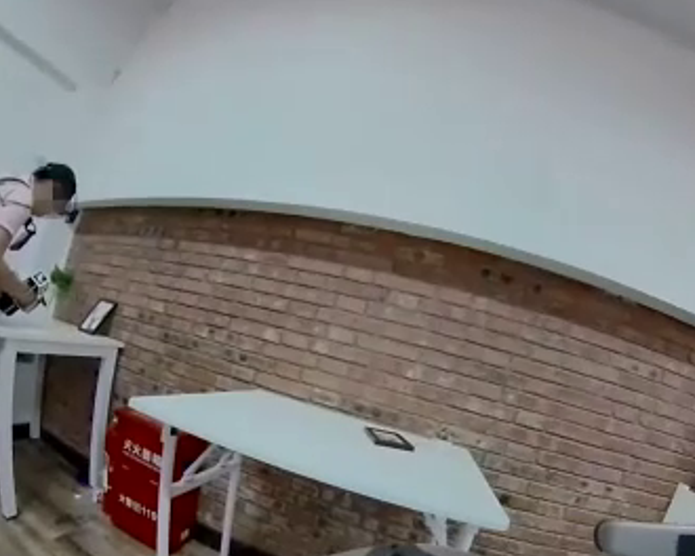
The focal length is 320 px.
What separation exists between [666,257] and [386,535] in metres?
1.433

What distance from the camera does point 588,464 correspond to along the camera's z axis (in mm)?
778

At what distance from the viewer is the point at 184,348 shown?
1.303 meters

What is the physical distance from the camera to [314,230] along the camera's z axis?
1304mm

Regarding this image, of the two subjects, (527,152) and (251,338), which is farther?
(251,338)

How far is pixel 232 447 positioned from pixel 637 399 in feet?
4.251

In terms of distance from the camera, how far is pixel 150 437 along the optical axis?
1.006 m

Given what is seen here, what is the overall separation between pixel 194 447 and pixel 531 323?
4.402 feet

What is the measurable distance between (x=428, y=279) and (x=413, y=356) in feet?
0.939

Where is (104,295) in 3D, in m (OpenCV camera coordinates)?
(-1.291, 0.017, 1.542)

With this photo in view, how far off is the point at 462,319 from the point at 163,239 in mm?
1410

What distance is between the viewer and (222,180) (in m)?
1.326

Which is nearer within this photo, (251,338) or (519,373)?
(519,373)

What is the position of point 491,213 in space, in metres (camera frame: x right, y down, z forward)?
(0.459, -0.228, 1.007)

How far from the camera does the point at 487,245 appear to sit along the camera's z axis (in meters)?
1.008

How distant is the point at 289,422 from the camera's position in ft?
2.509

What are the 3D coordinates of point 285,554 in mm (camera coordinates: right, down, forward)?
(-285, 1050, 925)

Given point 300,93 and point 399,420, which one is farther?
point 300,93

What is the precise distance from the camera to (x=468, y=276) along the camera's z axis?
109.9cm

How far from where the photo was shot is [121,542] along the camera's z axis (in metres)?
0.857

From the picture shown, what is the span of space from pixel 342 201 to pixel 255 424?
0.788 m
